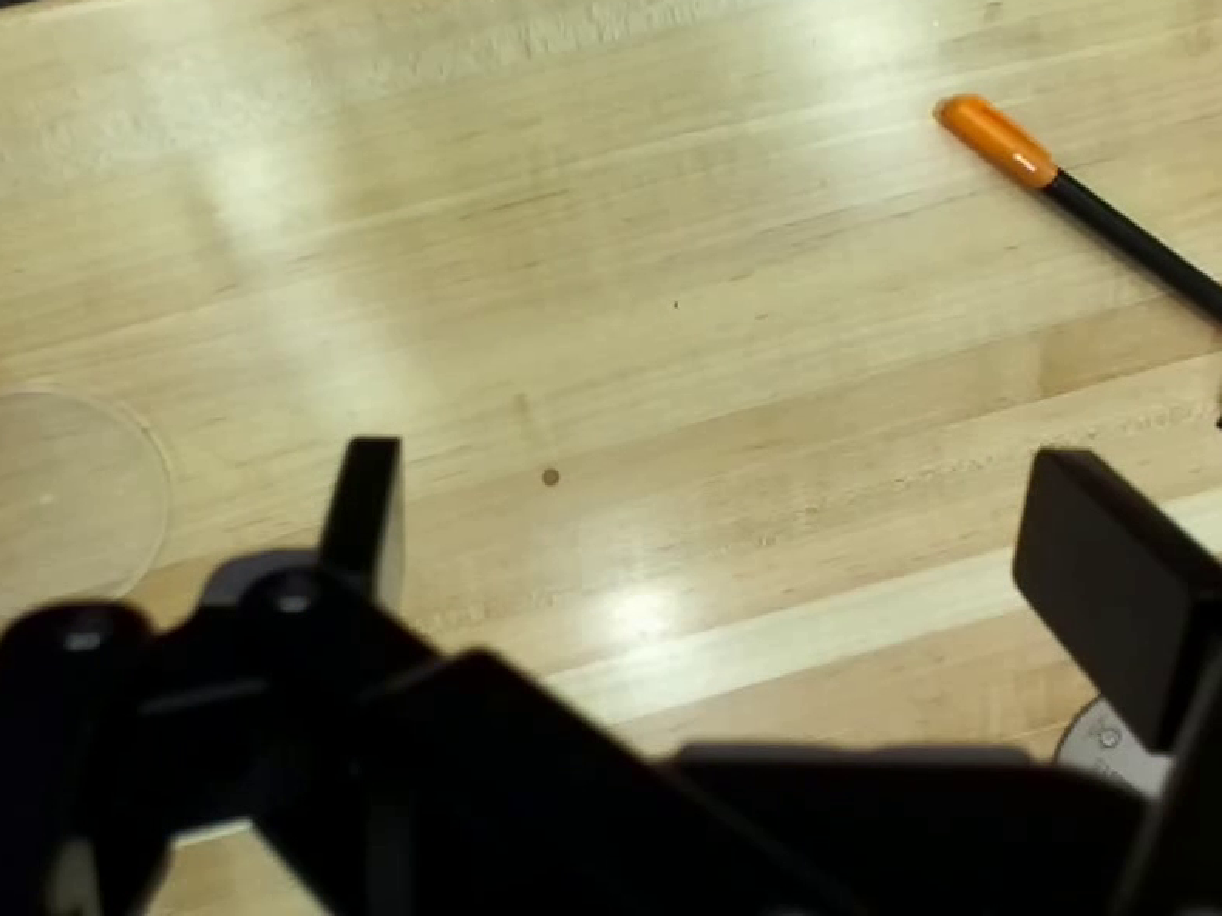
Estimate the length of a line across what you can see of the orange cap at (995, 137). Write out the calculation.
True span ≈ 4.3 cm
Endpoints: (947, 100), (1050, 181)
Span in pixels = sqrt((1050 - 947)^2 + (181 - 100)^2) = 131 px
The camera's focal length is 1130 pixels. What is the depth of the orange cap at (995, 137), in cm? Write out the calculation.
Distance from the camera = focal length * true span / span in pixels = 1130 * 4.3 / 131 = 37.1 cm
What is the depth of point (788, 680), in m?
0.416
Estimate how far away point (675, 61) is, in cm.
35.8
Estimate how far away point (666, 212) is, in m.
0.369
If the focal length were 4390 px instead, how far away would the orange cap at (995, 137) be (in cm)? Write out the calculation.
Distance from the camera = focal length * true span / span in pixels = 4390 * 4.3 / 131 = 144.1 cm
